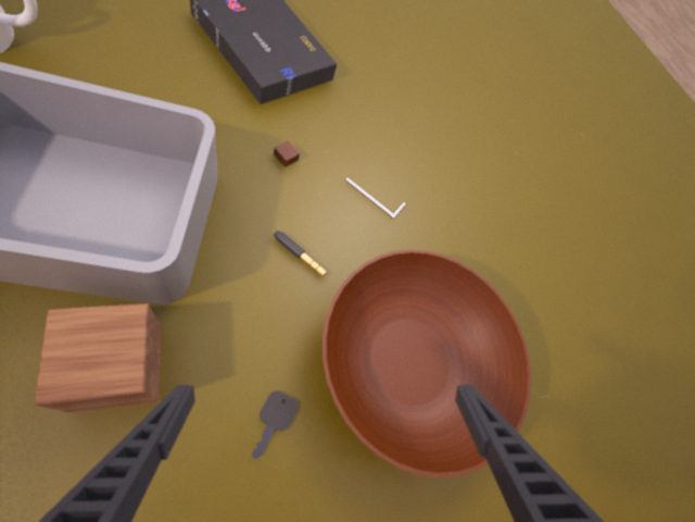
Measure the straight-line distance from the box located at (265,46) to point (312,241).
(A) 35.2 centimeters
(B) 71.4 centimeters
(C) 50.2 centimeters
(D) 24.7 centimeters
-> (D) 24.7 centimeters
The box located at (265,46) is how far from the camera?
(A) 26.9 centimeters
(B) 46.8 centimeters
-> (B) 46.8 centimeters
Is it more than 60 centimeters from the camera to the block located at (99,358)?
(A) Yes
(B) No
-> (B) No
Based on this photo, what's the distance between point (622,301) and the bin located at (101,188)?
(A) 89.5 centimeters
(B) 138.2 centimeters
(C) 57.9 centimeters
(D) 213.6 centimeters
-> (C) 57.9 centimeters
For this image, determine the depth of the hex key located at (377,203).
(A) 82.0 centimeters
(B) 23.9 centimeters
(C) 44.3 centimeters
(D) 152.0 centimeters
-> (C) 44.3 centimeters
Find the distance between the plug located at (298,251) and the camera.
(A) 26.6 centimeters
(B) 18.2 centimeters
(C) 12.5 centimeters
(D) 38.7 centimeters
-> (D) 38.7 centimeters
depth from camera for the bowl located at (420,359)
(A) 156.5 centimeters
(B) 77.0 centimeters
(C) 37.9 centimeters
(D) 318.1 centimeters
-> (C) 37.9 centimeters
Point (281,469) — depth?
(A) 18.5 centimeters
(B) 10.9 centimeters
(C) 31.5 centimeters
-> (C) 31.5 centimeters
